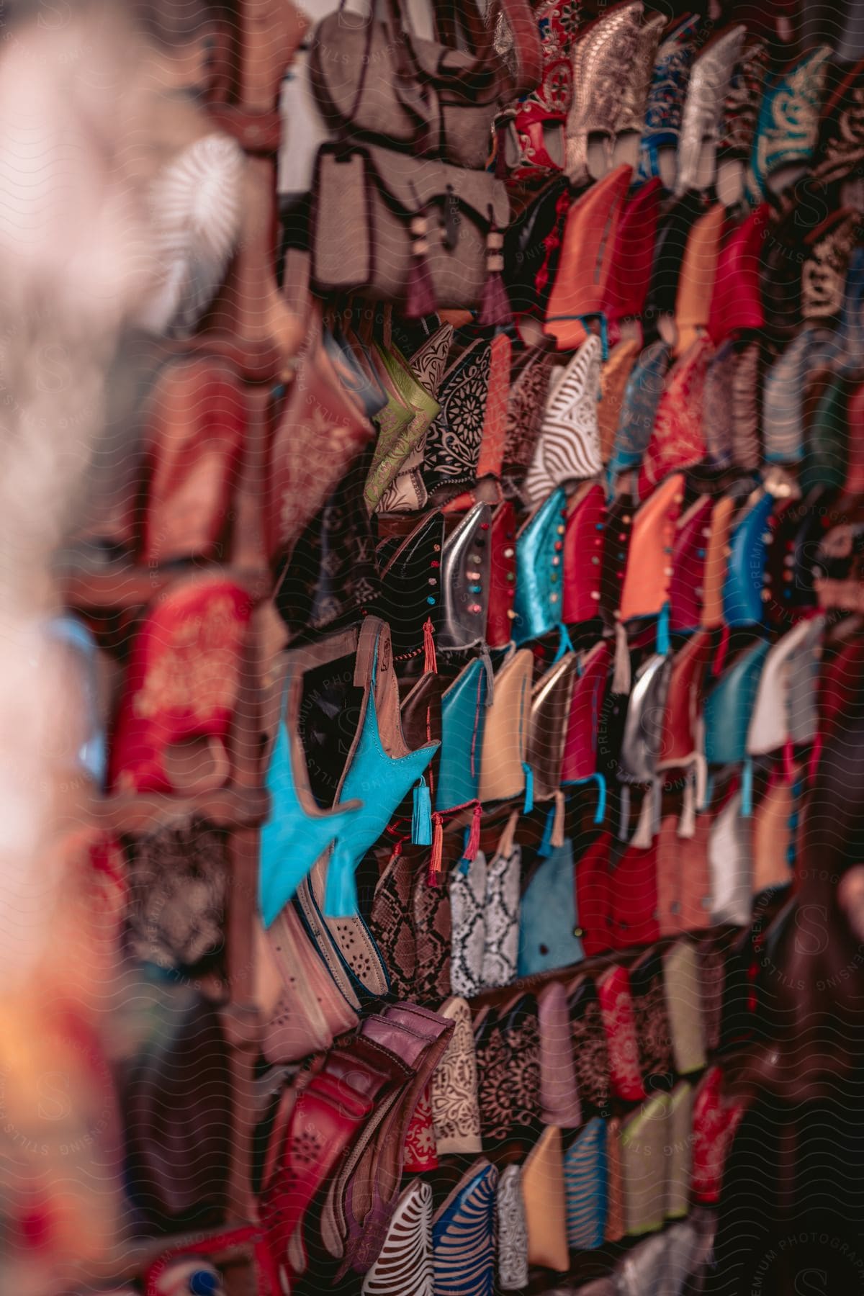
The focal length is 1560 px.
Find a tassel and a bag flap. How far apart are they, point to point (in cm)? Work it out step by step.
Tassel: pixel (494, 283), depth ≈ 203.4 cm
Bag flap: pixel (437, 186), depth ≈ 192.4 cm
Offset across the image ≈ 12.0 cm
Depth offset = 203.4 - 192.4 = 11.0 cm
Distance = √(offset across the image² + depth offset²) = √(12.0² + 11.0²) = 16.3 cm
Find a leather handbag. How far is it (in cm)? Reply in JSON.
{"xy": [403, 227], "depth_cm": 190.2}
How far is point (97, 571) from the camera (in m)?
1.71
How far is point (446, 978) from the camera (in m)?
2.05
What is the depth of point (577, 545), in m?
2.17
